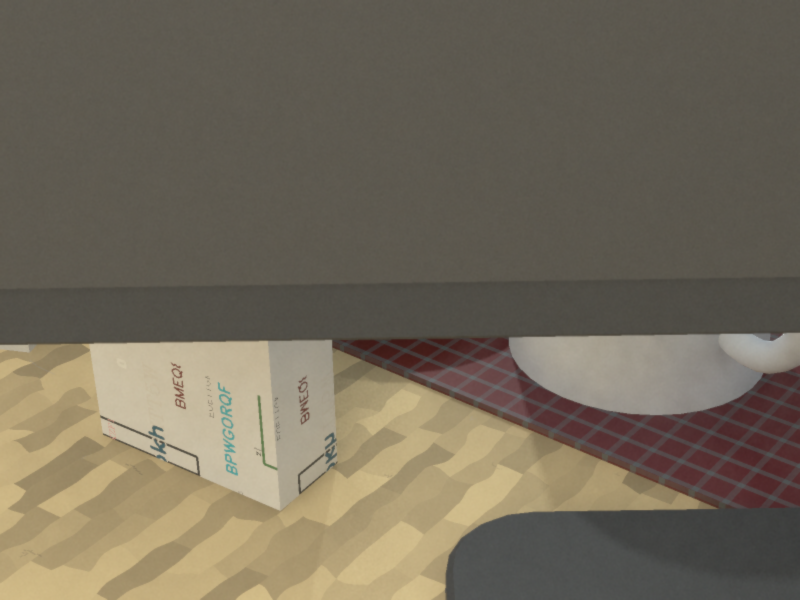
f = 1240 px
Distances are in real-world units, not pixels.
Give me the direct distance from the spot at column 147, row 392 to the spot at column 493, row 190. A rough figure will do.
about 199 mm
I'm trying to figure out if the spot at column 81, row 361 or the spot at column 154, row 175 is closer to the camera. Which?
the spot at column 154, row 175
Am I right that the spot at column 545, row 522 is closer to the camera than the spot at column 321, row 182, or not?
no
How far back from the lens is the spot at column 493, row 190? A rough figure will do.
about 205 mm
